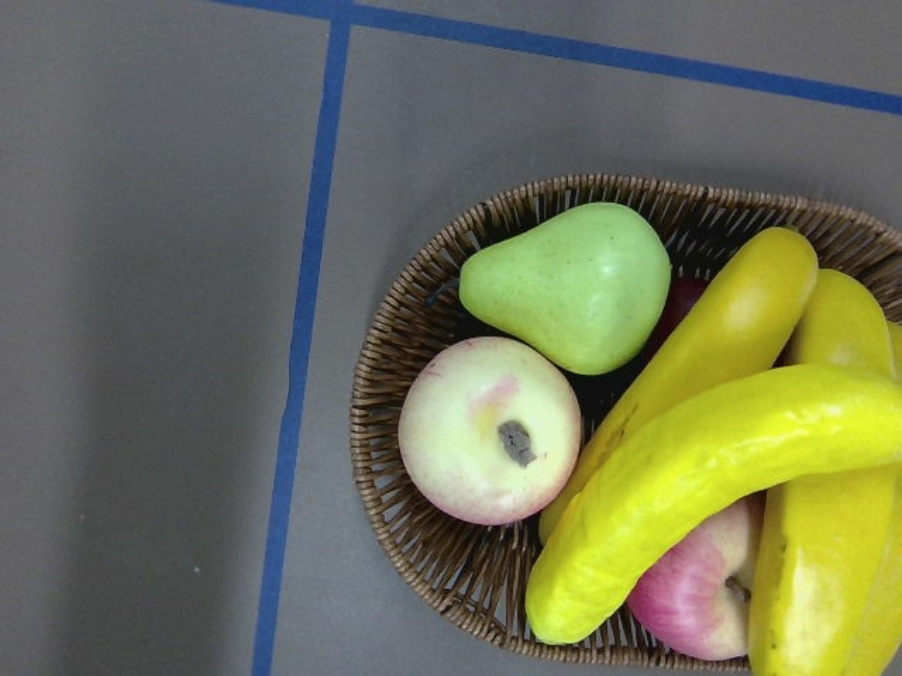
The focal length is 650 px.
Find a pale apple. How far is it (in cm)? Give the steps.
Location: (486, 430)
Opposite edges: (441, 510), (538, 353)
Size in pixels = √((538 − 441)² + (510 − 353)²) = 185 px
Actual size ≈ 8.1 cm
Distance from the camera = focal length × actual size ÷ size in pixels = 650 × 8.1 ÷ 185 = 28.5 cm
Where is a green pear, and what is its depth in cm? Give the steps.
Location: (570, 282)
Opposite edges: (511, 238), (655, 323)
Size in pixels = √((655 − 511)² + (323 − 238)²) = 167 px
Actual size ≈ 7.2 cm
Distance from the camera = focal length × actual size ÷ size in pixels = 650 × 7.2 ÷ 167 = 28.0 cm
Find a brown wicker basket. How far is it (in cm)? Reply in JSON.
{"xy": [423, 556], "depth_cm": 31.1}
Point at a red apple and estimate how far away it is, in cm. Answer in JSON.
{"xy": [699, 599], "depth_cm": 27.2}
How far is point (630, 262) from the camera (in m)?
0.267
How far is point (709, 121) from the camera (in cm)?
34.0
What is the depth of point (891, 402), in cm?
21.3
